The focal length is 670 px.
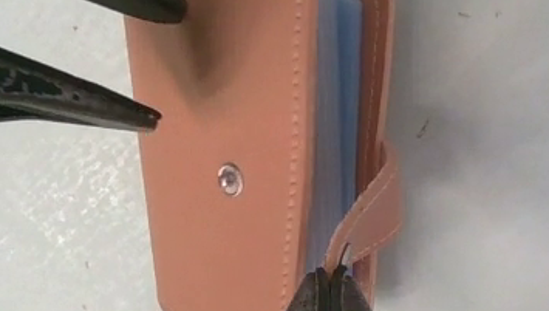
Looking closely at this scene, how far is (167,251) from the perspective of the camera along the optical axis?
20.5 cm

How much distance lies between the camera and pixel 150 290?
25.2 cm

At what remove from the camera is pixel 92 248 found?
0.255 metres

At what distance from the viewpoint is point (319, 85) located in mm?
156

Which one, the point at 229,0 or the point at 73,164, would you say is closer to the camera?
the point at 229,0

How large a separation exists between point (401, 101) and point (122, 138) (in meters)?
0.098

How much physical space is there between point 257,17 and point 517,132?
7.7 cm

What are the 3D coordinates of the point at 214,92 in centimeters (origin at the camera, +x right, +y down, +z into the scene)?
(-1.5, -1.6, 17.5)

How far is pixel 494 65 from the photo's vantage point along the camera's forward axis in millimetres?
175

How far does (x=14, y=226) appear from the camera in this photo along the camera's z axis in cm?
26.7

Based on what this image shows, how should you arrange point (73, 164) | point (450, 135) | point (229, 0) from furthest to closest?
point (73, 164), point (450, 135), point (229, 0)

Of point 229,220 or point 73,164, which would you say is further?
point 73,164

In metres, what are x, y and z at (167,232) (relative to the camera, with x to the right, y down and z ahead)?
(-0.032, 0.023, 0.203)

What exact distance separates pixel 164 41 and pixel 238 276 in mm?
66

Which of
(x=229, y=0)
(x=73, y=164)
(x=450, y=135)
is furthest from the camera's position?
(x=73, y=164)

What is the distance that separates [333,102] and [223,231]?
0.158 feet

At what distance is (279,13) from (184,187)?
6.2 centimetres

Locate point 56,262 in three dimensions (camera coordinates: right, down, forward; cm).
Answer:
(-8.4, 4.2, 26.6)

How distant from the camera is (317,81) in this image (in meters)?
0.156

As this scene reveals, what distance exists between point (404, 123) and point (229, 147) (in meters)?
0.051

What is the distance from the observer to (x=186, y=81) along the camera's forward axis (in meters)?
0.182

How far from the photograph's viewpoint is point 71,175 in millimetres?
247
